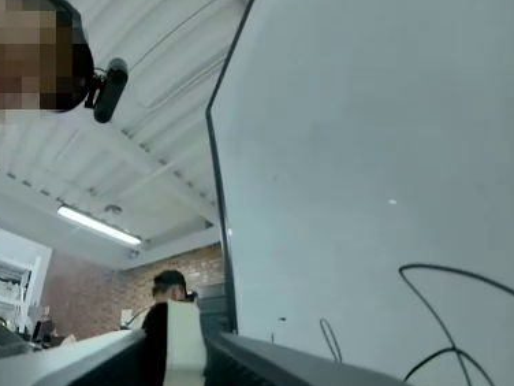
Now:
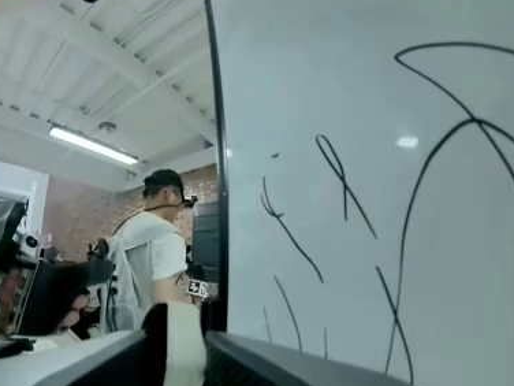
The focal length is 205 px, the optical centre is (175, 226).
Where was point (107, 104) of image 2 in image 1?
[113, 188]
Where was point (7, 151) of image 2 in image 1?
[15, 222]
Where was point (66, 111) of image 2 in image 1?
[75, 192]
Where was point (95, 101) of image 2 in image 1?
[102, 185]
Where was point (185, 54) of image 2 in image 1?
[186, 144]
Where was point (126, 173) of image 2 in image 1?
[129, 251]
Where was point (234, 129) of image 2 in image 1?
[242, 270]
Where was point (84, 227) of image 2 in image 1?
[83, 303]
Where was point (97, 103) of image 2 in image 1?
[104, 186]
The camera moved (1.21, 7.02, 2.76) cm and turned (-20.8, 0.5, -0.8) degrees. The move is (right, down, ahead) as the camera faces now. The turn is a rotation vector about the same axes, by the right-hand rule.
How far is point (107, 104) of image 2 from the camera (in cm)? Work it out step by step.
Same point in image 1: (113, 188)
Lens distortion: too large to triangulate
Estimated depth ≈ 218.7 cm
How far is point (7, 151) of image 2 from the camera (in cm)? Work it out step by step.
Same point in image 1: (15, 222)
Lens distortion: too large to triangulate
Estimated depth ≈ 238.7 cm
